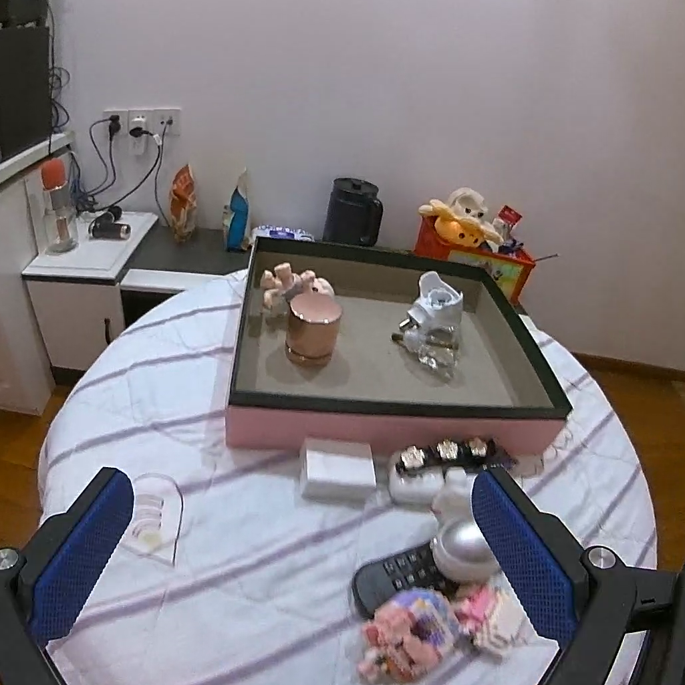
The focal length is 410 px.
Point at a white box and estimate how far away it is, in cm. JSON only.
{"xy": [336, 468], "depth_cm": 27.3}
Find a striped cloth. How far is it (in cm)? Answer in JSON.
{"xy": [217, 661], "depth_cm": 17.8}
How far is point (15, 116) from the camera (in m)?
0.752
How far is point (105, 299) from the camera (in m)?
0.982
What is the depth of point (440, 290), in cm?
42.3
